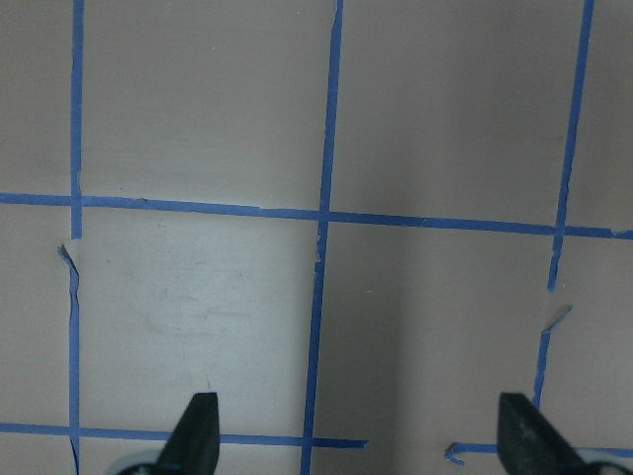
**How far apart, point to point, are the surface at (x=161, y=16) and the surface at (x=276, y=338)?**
I get 13.0 in.

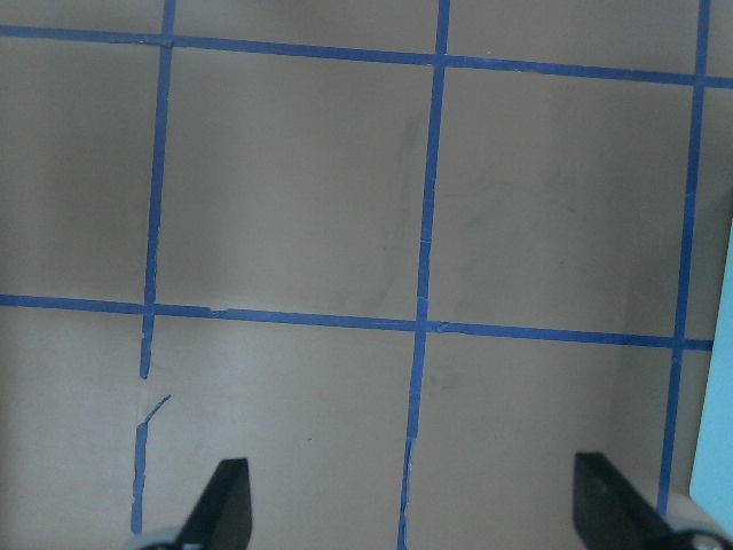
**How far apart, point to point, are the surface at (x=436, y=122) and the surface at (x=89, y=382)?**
I get 15.4 in.

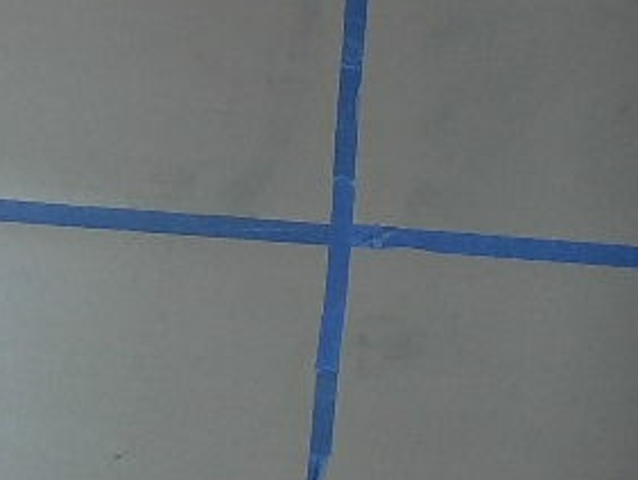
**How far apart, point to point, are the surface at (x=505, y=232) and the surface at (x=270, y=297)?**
I get 4.4 in.

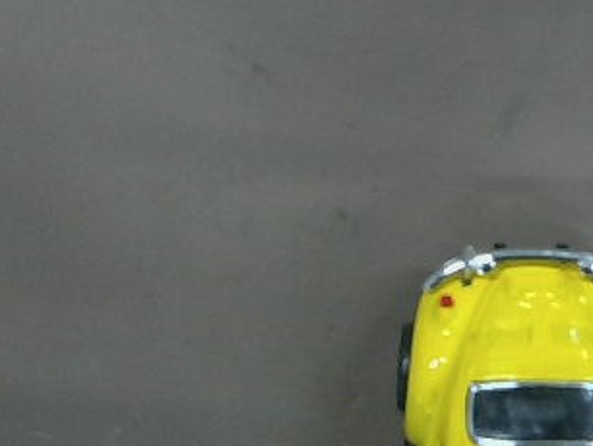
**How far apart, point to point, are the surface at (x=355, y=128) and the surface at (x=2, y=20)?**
I get 2.7 in.

